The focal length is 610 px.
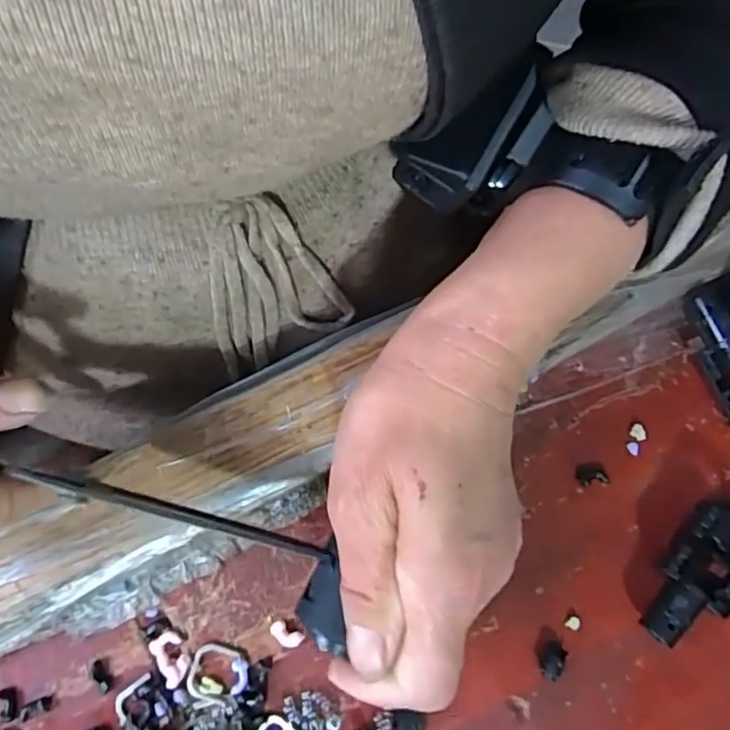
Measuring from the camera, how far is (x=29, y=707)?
21.7 centimetres

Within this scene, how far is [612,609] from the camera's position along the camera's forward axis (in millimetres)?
236

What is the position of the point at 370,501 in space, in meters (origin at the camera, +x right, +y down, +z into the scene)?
(0.001, 0.037, 0.169)

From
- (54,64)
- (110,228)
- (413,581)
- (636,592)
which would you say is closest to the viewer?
(54,64)

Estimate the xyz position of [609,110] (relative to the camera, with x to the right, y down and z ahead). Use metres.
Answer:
(0.073, -0.077, 0.184)

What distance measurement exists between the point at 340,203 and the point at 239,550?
0.140m

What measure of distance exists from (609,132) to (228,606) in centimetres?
21.0

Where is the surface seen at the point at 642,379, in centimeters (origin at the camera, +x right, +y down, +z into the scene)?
(11.4, 0.6, 25.8)

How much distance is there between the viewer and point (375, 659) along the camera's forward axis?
7.09 inches

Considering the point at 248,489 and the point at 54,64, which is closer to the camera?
the point at 54,64

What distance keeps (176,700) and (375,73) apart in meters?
0.218

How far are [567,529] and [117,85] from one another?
217mm

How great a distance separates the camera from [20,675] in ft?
0.735

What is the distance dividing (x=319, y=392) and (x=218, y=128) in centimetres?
12.2

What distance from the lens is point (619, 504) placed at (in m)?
0.246

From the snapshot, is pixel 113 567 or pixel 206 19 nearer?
pixel 206 19

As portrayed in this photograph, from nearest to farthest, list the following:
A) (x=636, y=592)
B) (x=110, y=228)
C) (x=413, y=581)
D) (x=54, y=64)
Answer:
(x=54, y=64), (x=413, y=581), (x=110, y=228), (x=636, y=592)

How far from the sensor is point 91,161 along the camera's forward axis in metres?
0.137

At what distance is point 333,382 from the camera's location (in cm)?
23.9

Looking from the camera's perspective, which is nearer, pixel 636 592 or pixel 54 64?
pixel 54 64

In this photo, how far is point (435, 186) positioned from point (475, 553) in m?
0.121

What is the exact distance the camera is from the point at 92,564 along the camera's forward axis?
22.2cm

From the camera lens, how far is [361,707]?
224 mm
